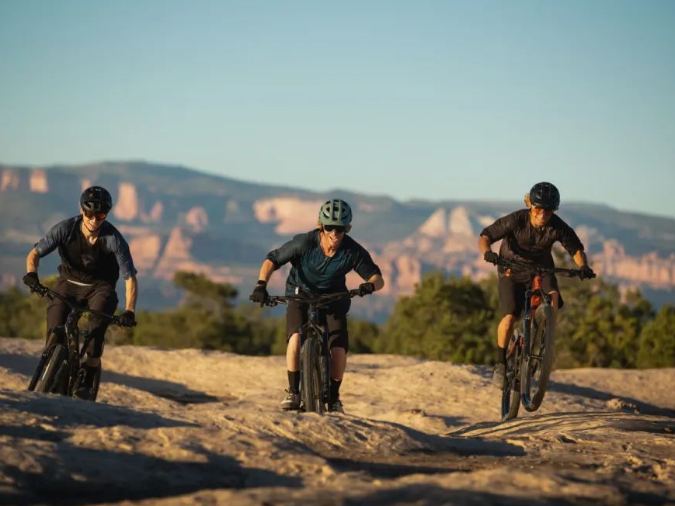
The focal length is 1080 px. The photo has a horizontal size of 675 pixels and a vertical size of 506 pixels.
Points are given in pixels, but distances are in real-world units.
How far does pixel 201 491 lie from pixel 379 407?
9814 millimetres

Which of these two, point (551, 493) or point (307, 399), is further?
point (307, 399)

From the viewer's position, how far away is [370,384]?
17872 mm

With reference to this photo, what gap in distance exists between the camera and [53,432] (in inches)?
291

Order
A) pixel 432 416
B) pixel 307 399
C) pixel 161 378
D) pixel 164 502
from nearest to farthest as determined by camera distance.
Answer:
pixel 164 502 → pixel 307 399 → pixel 432 416 → pixel 161 378

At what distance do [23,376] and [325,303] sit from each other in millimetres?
7651

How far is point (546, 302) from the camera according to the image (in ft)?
38.6

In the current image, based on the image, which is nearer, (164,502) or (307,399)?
(164,502)

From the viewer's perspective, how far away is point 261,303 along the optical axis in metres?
10.7

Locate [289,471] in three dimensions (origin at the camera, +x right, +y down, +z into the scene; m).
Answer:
(-0.31, 1.40, 6.87)

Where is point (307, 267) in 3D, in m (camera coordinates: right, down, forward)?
(-0.30, 0.15, 10.90)

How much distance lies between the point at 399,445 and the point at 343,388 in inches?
373

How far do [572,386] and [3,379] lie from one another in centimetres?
953

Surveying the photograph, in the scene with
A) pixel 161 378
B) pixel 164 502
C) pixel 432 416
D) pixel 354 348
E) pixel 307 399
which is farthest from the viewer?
pixel 354 348

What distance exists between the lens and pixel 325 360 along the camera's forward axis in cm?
1066

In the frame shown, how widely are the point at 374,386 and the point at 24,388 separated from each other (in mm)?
5590

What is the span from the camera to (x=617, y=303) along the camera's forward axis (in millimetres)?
69893

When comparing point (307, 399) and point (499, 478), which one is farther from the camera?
point (307, 399)

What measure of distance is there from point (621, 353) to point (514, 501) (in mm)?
52600

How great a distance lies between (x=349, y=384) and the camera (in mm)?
18053

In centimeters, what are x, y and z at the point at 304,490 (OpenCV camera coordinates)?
(-18, 134, 607)

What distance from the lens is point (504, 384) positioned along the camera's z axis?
12.6 m

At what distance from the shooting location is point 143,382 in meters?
18.9
